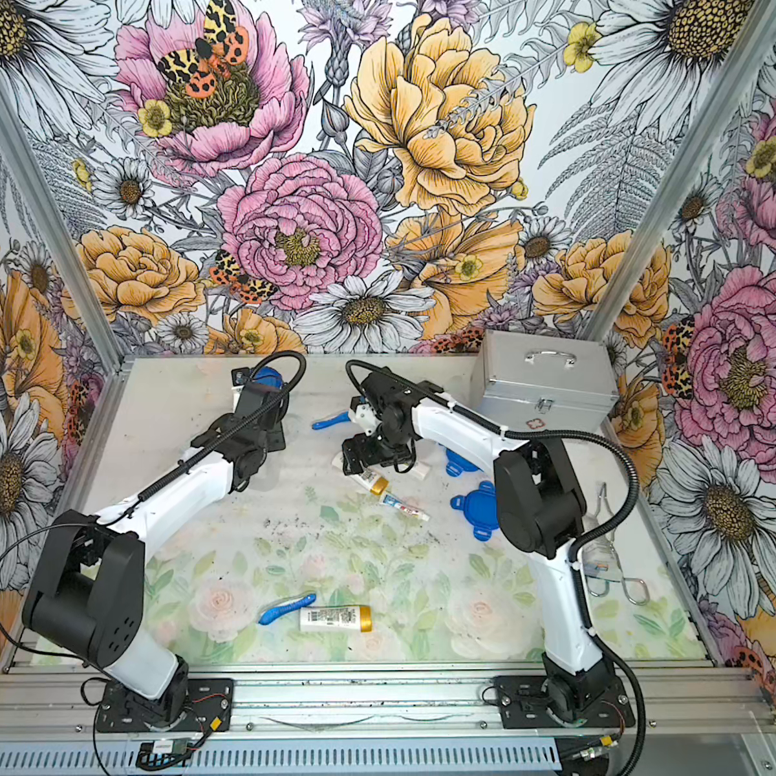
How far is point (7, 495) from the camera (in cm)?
86.5
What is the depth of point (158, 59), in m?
0.789
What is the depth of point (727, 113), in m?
0.814
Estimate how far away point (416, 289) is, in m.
1.119
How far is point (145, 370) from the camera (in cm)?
122.0
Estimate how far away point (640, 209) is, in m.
0.980
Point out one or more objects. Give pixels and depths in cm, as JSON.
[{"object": "aluminium front rail", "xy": [411, 726], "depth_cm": 74.6}]
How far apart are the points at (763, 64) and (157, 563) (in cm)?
128.8
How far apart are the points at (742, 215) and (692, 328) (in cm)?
19.9
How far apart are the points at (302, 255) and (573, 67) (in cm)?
57.0
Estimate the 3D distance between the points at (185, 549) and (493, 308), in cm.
86.1
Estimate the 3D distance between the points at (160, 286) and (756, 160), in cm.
111.5
